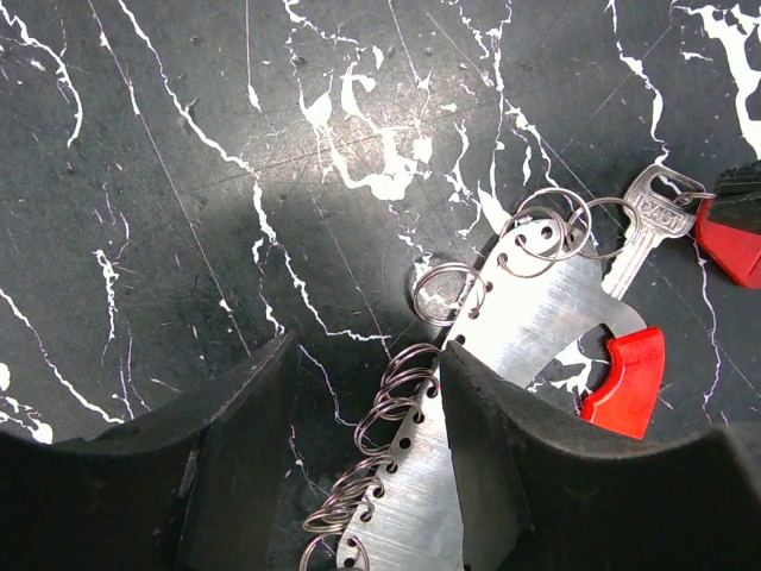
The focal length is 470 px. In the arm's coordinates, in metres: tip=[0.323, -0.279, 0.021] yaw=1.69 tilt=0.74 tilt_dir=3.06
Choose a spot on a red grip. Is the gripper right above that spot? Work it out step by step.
Red grip: at (622, 407)
Where the gripper would land: (363, 343)
Error right in the picture ≈ 0.094 m
Error up in the picture ≈ -0.027 m
Picture right, in the arm's axes = (cos(yaw), sin(yaw)) = (cos(1.69), sin(1.69)) = (-0.119, 0.993)
Picture up, in the arm's axes = (-sin(yaw), cos(yaw)) = (-0.993, -0.119)
Move = error right · picture right + error up · picture up = 0.094 · (-0.119, 0.993) + (-0.027) · (-0.993, -0.119) = (0.016, 0.097) m
Goal = tip + move = (0.323, -0.279) + (0.016, 0.097) = (0.339, -0.182) m
Length of the move = √(0.016² + 0.097²) = 0.098 m
Lined up (within 0.02 m)? 0.098 ≥ 0.02, so no
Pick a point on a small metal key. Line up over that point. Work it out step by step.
Small metal key: at (664, 219)
Where the gripper would land: (363, 343)
Error right in the picture ≈ 0.106 m
Error up in the picture ≈ 0.041 m
Picture right, in the arm's axes = (cos(yaw), sin(yaw)) = (cos(1.69), sin(1.69)) = (-0.119, 0.993)
Picture up, in the arm's axes = (-sin(yaw), cos(yaw)) = (-0.993, -0.119)
Move = error right · picture right + error up · picture up = 0.106 · (-0.119, 0.993) + 0.041 · (-0.993, -0.119) = (-0.053, 0.100) m
Goal = tip + move = (0.323, -0.279) + (-0.053, 0.100) = (0.270, -0.179) m
Length of the move = √((-0.053)² + 0.100²) = 0.113 m
Lined up already (within 0.02 m)? 0.113 ≥ 0.02, so no
